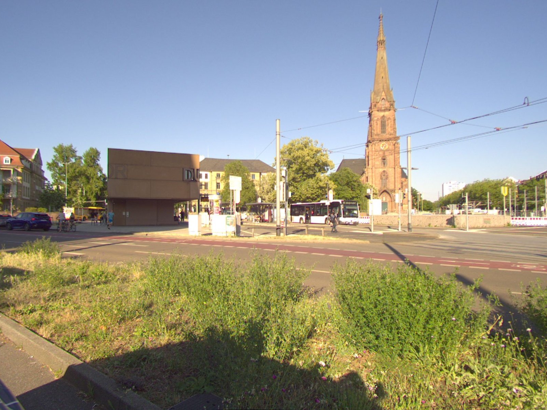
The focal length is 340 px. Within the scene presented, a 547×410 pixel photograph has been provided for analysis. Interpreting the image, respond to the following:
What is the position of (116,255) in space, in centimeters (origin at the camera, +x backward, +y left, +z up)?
(-1255, 594, -183)

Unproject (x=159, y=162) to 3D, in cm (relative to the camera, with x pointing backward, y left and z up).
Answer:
(-3439, 1176, 424)

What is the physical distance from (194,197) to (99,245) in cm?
1990

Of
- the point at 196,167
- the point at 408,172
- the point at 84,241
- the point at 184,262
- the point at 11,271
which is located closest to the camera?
the point at 11,271

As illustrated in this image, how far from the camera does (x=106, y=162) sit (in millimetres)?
32109

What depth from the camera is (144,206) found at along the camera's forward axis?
36906 mm

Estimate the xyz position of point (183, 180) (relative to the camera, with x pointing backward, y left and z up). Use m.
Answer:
(-35.47, 9.53, 2.52)

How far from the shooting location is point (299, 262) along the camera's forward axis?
35.0 feet

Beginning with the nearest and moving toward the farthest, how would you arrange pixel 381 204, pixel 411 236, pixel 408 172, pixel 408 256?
pixel 408 256
pixel 411 236
pixel 408 172
pixel 381 204

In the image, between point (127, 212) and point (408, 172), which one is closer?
point (408, 172)

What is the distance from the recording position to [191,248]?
46.9 feet

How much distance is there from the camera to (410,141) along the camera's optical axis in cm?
2664

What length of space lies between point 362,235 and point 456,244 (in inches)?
353

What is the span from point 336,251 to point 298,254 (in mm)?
1871

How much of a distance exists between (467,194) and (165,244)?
28.9 meters

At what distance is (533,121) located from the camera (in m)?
15.5

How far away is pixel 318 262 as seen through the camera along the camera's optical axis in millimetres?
10645

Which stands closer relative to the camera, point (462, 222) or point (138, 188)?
point (138, 188)

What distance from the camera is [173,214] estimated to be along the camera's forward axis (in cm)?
3873

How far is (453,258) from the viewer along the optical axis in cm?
1168

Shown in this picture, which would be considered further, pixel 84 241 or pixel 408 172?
pixel 408 172

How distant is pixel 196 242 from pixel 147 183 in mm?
19196

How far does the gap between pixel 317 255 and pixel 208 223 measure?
2170 centimetres
